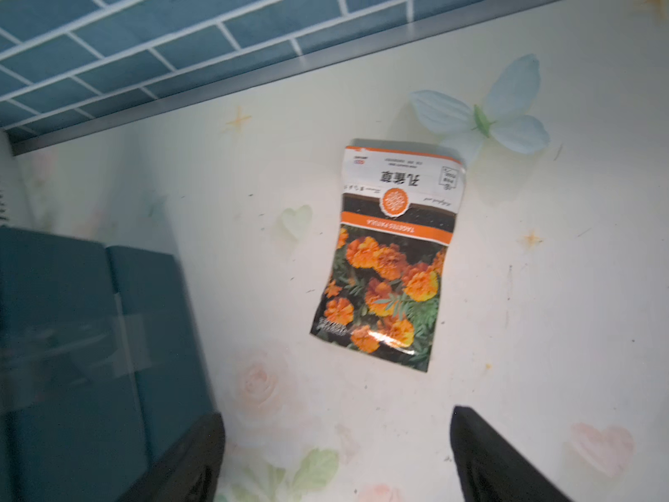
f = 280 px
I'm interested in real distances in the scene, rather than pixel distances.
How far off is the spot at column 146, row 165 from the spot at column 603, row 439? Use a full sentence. Taking depth into account, the spot at column 603, row 439 and the spot at column 146, row 165 are 0.522 m apart.
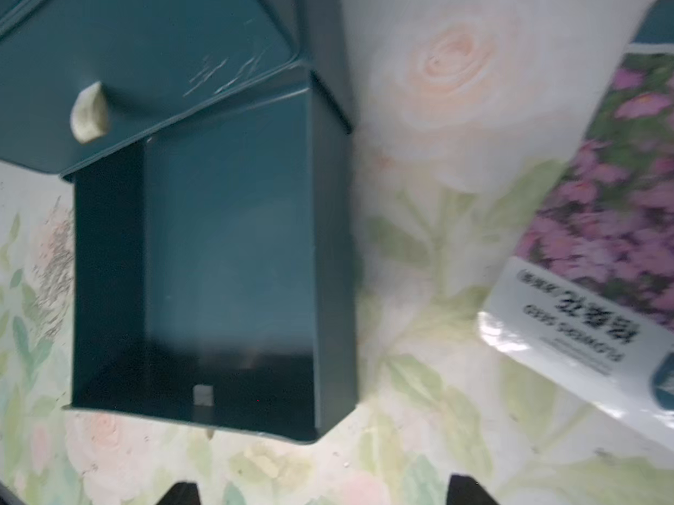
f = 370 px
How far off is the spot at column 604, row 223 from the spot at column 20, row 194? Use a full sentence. Taking depth into account, the spot at column 20, row 194 and the spot at column 604, row 223 are 0.523 m apart.
